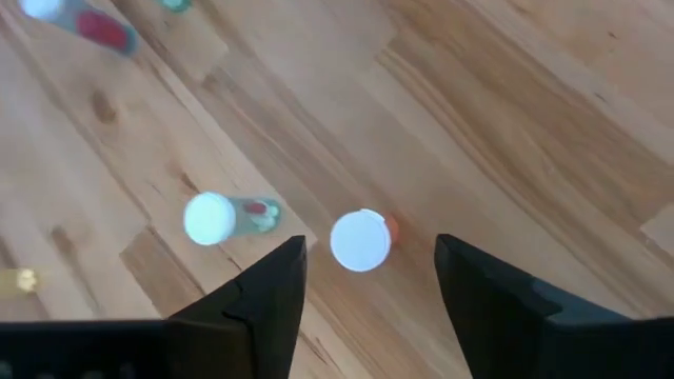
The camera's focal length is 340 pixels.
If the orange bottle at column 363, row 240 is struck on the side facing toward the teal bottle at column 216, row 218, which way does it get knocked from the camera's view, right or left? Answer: right
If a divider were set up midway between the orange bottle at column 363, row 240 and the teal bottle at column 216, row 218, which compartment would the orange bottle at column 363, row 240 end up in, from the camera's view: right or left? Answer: right
